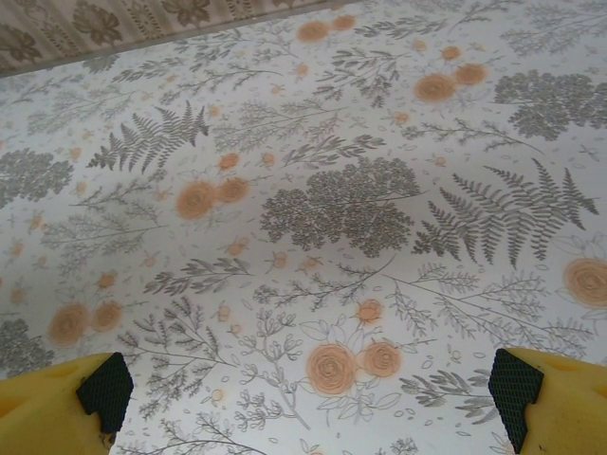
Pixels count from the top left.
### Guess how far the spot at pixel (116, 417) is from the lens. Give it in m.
0.088 m

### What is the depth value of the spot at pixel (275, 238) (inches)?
14.0 in

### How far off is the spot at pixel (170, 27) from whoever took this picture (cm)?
54.6 cm

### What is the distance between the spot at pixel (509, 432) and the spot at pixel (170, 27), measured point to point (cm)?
62.7 cm

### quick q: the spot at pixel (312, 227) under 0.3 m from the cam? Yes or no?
No

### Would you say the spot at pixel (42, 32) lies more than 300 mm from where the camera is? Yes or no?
Yes

